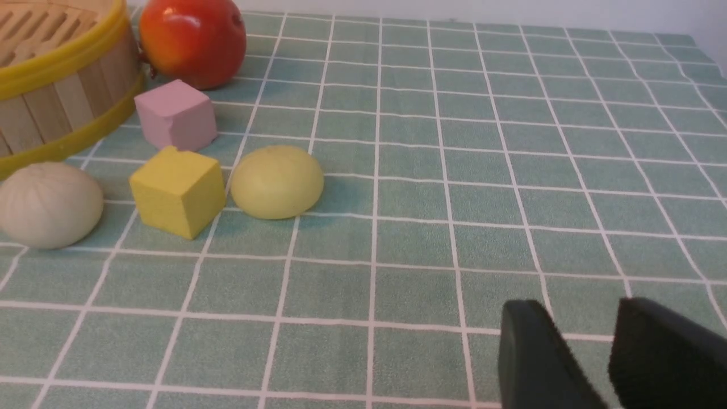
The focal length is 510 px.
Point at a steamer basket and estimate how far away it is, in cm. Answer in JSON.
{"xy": [71, 74], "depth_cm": 33.1}
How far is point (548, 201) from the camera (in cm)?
35.1
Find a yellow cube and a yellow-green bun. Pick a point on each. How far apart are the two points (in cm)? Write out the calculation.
Yellow cube: pixel (178, 185), depth ≈ 28.4 cm
Yellow-green bun: pixel (276, 183), depth ≈ 29.8 cm
Gap across the image ≈ 5.1 cm
Depth gap = 29.8 - 28.4 = 1.4 cm
Distance = √(gap across the image² + depth gap²) = √(5.1² + 1.4²) = 5.3 cm
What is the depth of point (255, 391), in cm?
23.7
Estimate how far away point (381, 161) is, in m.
0.373
